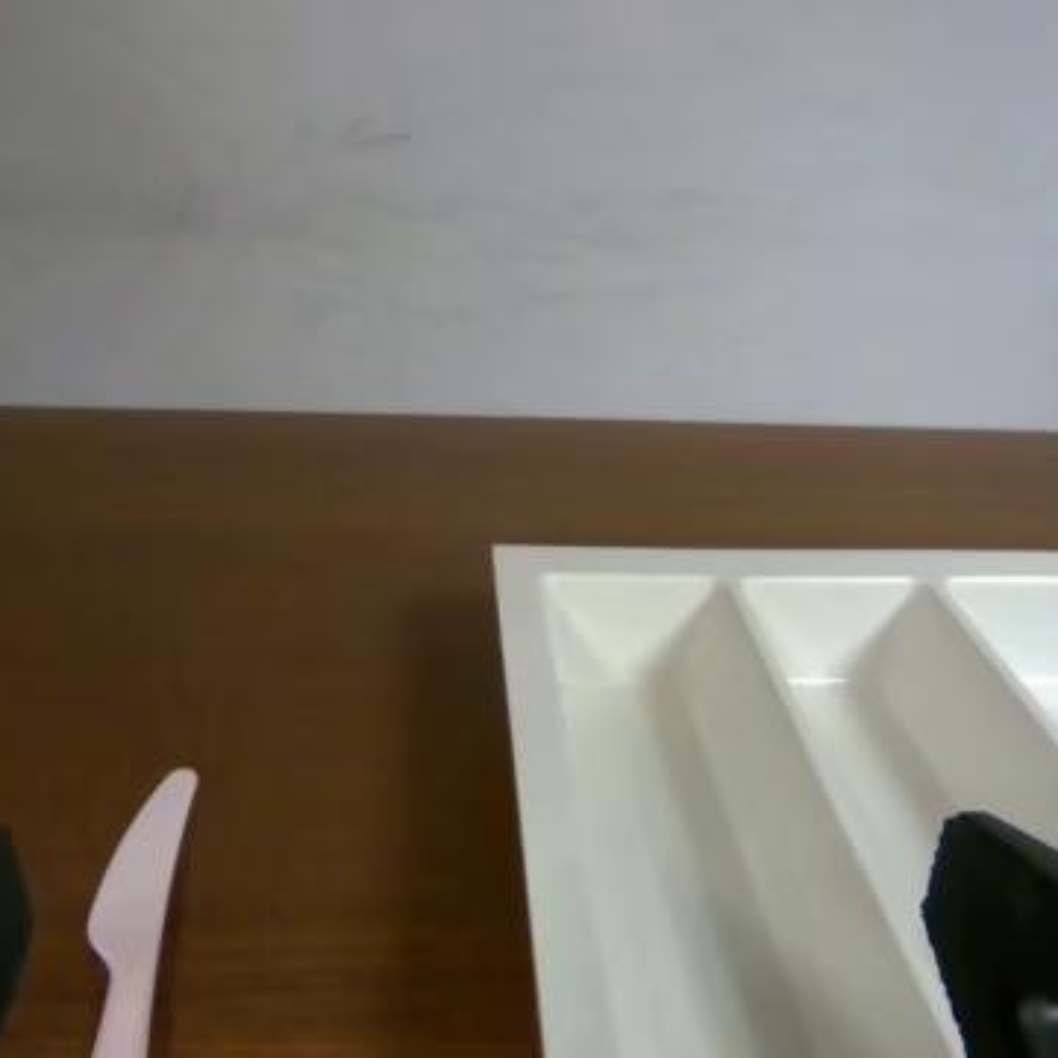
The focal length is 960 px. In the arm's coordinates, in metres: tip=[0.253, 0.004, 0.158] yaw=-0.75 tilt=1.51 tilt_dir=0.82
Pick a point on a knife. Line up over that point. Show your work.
Knife: pixel (133, 897)
Going straight down, the gripper lands: below the image
Error right in the image ≈ -0.097 m
Error up in the image ≈ 0.126 m
Image right, in the arm's axes = (cos(yaw), sin(yaw)) = (cos(-0.75), sin(-0.75)) = (0.732, -0.682)
Image up, in the arm's axes = (-sin(yaw), cos(yaw)) = (0.682, 0.732)
Move = error right × image right + error up × image up = -0.097 × (0.732, -0.682) + 0.126 × (0.682, 0.732) = (0.015, 0.158) m
Target = tip + move = (0.253, 0.004) + (0.015, 0.158) = (0.268, 0.162) m
Distance to move = √(0.015² + 0.158²) = 0.159 m
Lined up already (within 0.02 m)? 0.159 ≥ 0.02, so no
